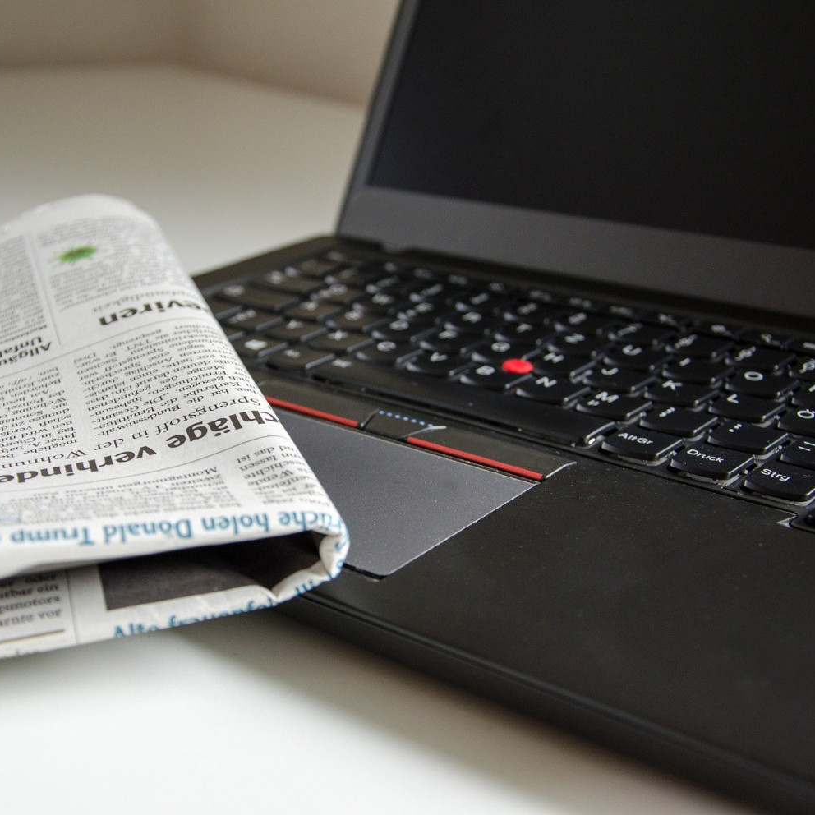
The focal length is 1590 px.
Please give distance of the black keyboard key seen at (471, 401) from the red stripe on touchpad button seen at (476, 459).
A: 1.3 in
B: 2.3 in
A
